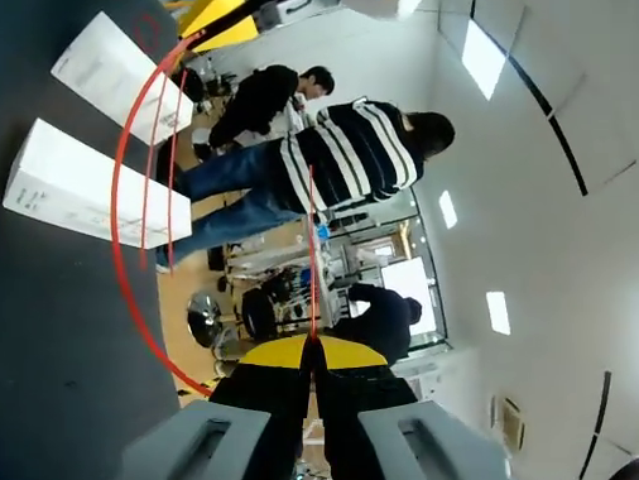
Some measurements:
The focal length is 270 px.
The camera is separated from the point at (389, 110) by 1.02m.
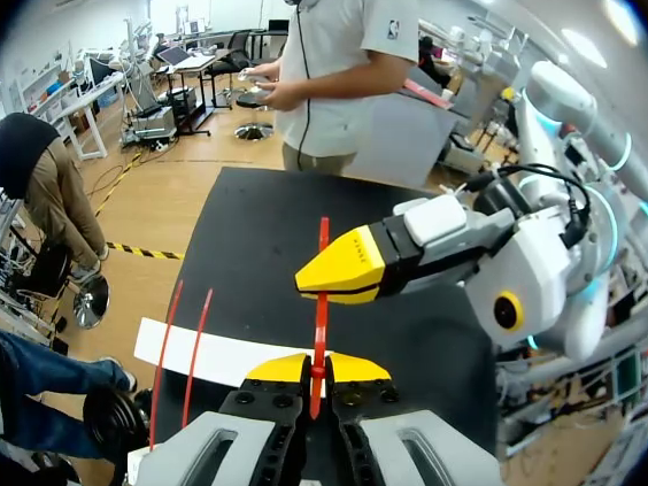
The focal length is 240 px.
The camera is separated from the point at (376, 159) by 1.74m.
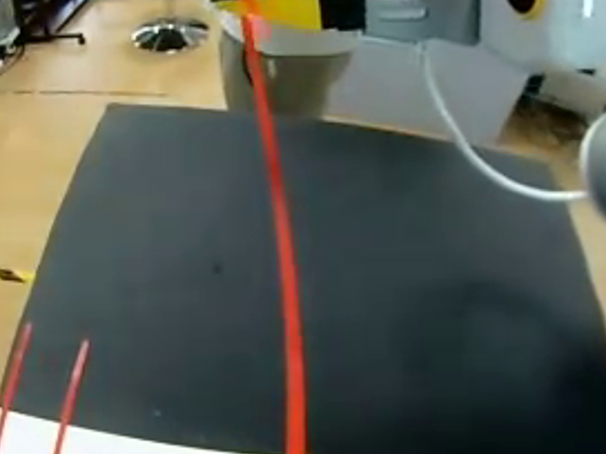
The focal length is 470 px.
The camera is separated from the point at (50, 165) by 1.55m.
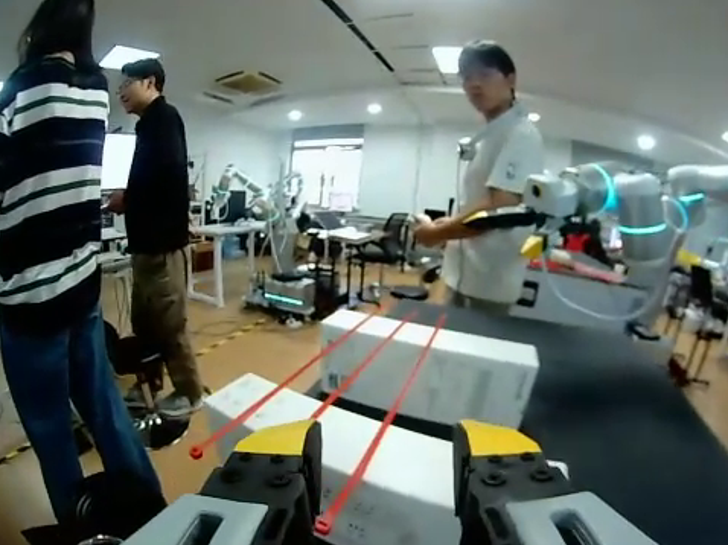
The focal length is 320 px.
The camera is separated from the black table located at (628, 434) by 0.30m.
